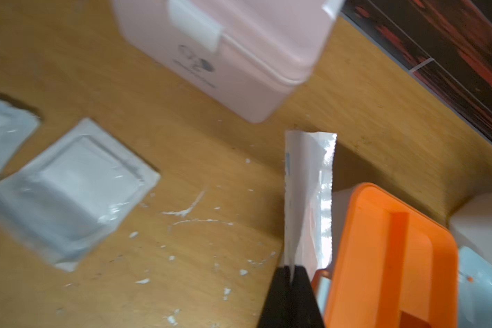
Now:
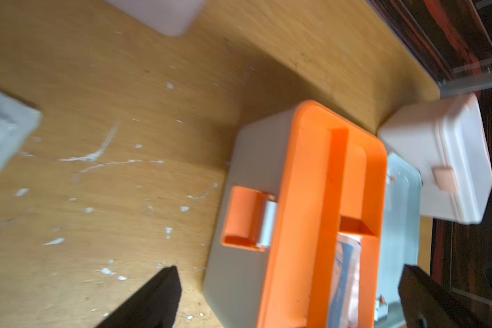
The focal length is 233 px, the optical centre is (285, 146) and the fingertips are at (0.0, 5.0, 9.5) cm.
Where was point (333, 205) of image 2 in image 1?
[391, 296]
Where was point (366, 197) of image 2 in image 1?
[434, 296]
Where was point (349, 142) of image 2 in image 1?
[410, 228]
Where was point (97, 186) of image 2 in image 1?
[181, 238]
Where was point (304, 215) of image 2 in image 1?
[358, 301]
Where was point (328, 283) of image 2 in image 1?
out of view
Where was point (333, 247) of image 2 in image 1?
out of view
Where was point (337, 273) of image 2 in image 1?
out of view
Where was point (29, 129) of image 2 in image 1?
[150, 187]
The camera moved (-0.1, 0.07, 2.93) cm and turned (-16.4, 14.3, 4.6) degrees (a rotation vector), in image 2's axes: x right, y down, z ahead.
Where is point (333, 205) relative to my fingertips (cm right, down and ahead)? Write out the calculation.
In image 1: (391, 296)
Lens distortion: small
With the camera's turn undone = (391, 296) rotated by (16.4, -14.3, -4.6) degrees = (326, 202)
Parallax in x = 326 - 333 = -7 px, too small to triangulate
Estimated depth ≈ 23.9 cm
Right of the camera ≈ 4.9 cm
Down from the camera ≈ 5.6 cm
Offset = (right, down, depth) - fingertips = (4.9, 5.6, 23.9) - (0.0, 5.0, 9.5) = (4.9, 0.6, 14.4) cm
Between the fingers? no
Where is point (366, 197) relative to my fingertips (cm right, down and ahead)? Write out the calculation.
In image 1: (434, 296)
Lens distortion: small
With the camera's turn undone = (434, 296) rotated by (16.4, -14.3, -4.6) degrees = (357, 197)
Parallax in x = 357 - 366 = -9 px, too small to triangulate
Estimated depth ≈ 29.2 cm
Right of the camera ≈ 10.2 cm
Down from the camera ≈ 5.9 cm
Offset = (right, down, depth) - fingertips = (10.2, 5.9, 29.2) - (0.0, 5.0, 9.5) = (10.2, 0.9, 19.7) cm
Between the fingers? no
